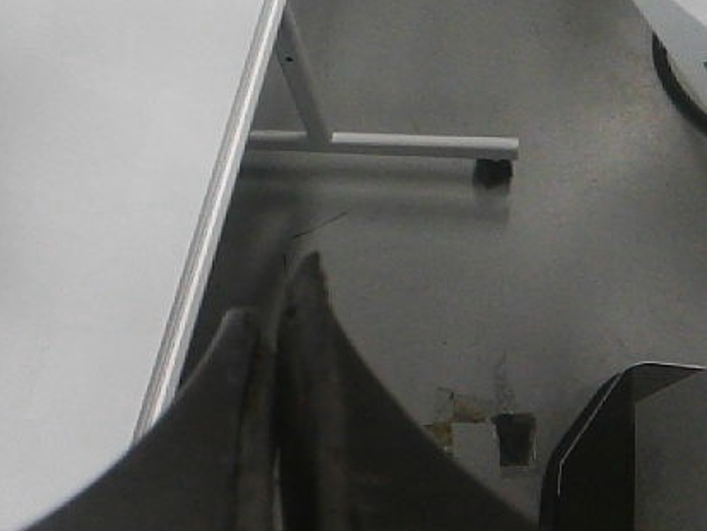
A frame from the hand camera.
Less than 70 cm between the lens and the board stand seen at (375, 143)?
nope

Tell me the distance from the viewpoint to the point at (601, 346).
around 118.8 cm

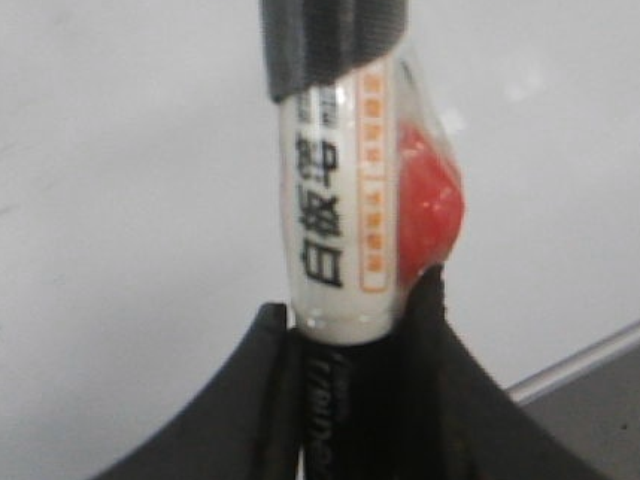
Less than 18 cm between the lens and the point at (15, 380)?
nope

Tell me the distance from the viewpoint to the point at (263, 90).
around 25.0 cm

